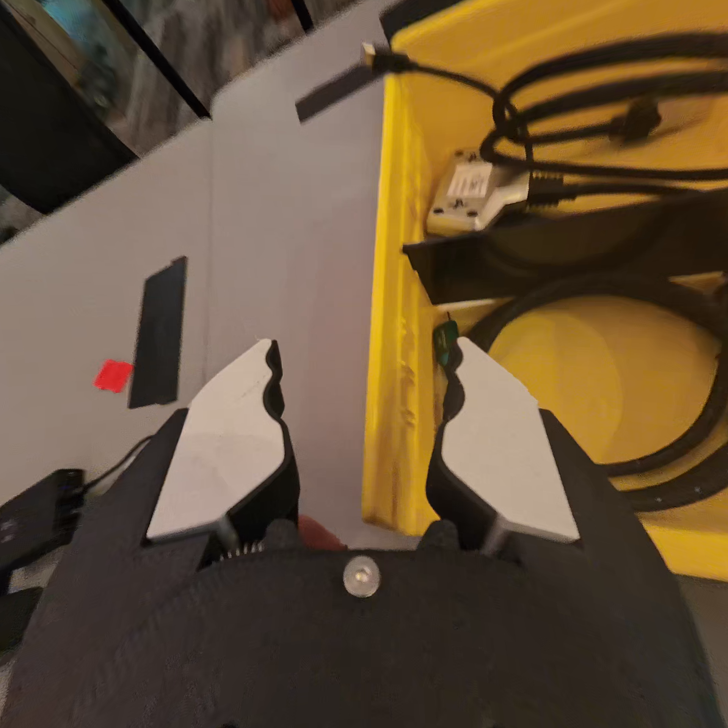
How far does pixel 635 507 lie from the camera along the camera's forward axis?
0.150 metres

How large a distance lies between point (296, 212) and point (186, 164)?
0.268 m

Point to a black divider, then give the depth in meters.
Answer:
[551, 259], 0.173 meters

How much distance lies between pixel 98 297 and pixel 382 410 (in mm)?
517

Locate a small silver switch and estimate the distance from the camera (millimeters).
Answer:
(468,194), 212 millimeters

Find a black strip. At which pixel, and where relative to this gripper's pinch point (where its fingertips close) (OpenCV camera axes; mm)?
[157,335], offset (-251, -24, 229)

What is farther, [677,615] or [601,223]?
[601,223]

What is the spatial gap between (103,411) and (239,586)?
43.3 centimetres

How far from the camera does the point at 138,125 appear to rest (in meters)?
2.259

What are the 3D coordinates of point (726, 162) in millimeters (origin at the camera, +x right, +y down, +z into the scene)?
(234, -130, 197)

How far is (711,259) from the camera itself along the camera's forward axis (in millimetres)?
162

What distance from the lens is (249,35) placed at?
2056mm

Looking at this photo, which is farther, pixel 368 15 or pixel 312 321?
pixel 368 15

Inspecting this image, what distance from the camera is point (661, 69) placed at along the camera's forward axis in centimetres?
19.1

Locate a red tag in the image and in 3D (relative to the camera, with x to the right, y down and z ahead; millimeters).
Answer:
[112,376], at (-310, 16, 376)

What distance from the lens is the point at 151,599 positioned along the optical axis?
5.0 centimetres

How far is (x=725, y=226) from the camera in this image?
0.142m

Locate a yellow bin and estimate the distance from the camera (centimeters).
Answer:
(394,276), 15.9 centimeters

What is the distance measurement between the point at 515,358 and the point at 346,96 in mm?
372

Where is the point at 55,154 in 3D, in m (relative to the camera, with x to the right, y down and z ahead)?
(-0.713, -0.486, 0.707)

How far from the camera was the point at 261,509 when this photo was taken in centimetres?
6.7

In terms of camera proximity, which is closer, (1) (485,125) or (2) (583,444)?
(2) (583,444)
